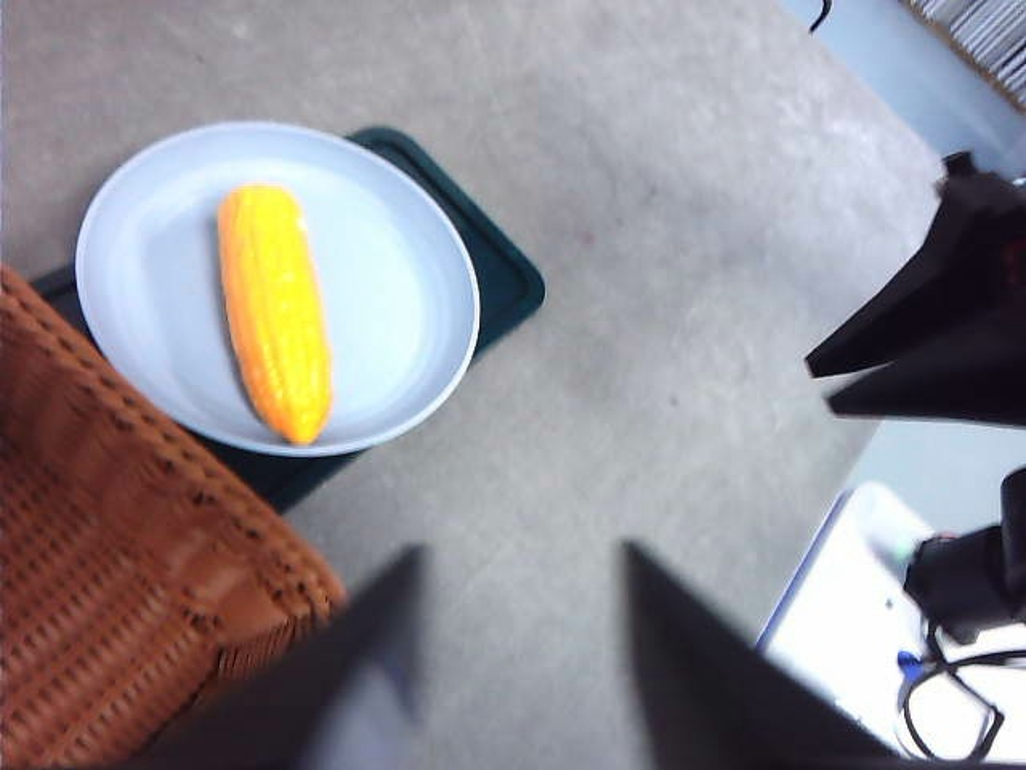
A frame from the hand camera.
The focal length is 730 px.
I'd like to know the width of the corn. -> 47 millimetres
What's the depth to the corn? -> 366 millimetres
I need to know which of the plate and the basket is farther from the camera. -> the plate
